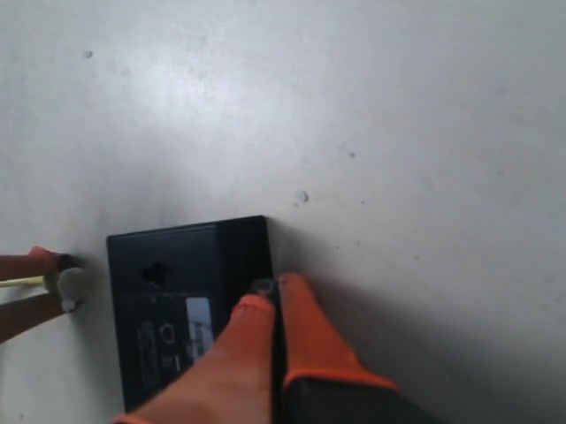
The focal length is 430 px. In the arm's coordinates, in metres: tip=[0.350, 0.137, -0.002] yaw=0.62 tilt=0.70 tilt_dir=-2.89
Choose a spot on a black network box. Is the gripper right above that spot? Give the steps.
Black network box: at (179, 278)
Going straight down, the gripper lands at: (309, 296)
Error right in the picture ≈ -0.023 m
Error up in the picture ≈ 0.008 m
Picture right, in the arm's axes = (cos(yaw), sin(yaw)) = (cos(0.62), sin(0.62)) = (0.814, 0.581)
Picture up, in the arm's axes = (-sin(yaw), cos(yaw)) = (-0.581, 0.814)
Move = error right × picture right + error up × picture up = -0.023 × (0.814, 0.581) + 0.008 × (-0.581, 0.814) = (-0.023, -0.007) m
New position = tip + move = (0.350, 0.137) + (-0.023, -0.007) = (0.327, 0.130) m
Length of the move = √((-0.023)² + (-0.007)²) = 0.024 m
Lined up (within 0.02 m)? 0.024 ≥ 0.02, so no
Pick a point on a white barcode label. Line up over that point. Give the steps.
White barcode label: at (199, 317)
Going straight down, the gripper lands at: (309, 296)
Error right in the picture ≈ -0.016 m
Error up in the picture ≈ -0.001 m
Picture right, in the arm's axes = (cos(yaw), sin(yaw)) = (cos(0.62), sin(0.62)) = (0.814, 0.581)
Picture up, in the arm's axes = (-sin(yaw), cos(yaw)) = (-0.581, 0.814)
Move = error right × picture right + error up × picture up = -0.016 × (0.814, 0.581) + (-0.001) × (-0.581, 0.814) = (-0.012, -0.010) m
New position = tip + move = (0.350, 0.137) + (-0.012, -0.010) = (0.338, 0.127) m
Length of the move = √((-0.012)² + (-0.010)²) = 0.016 m
Lined up before the move (within 0.02 m)? 0.016 < 0.02, so yes
